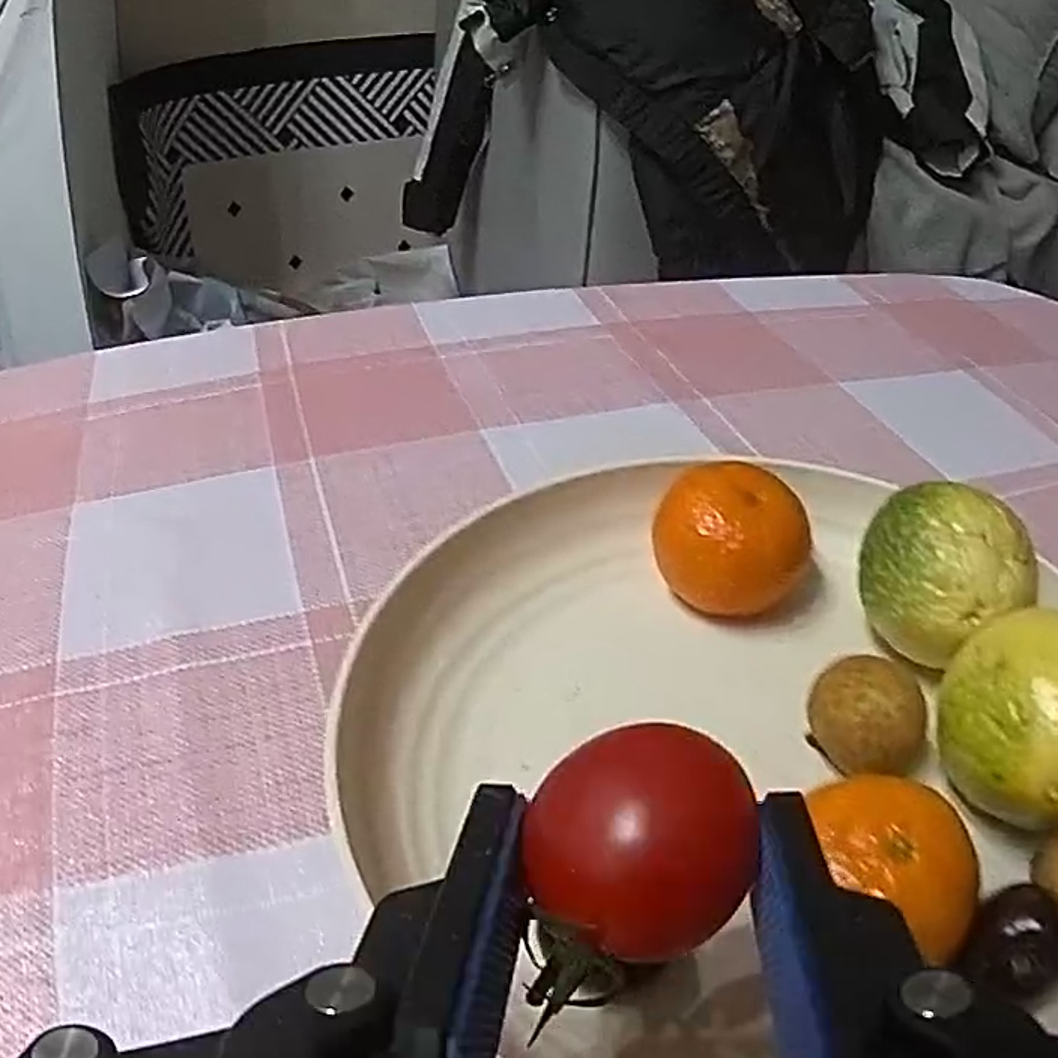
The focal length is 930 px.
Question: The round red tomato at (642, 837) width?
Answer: 2.9 centimetres

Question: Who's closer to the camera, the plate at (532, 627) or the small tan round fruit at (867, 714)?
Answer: the small tan round fruit

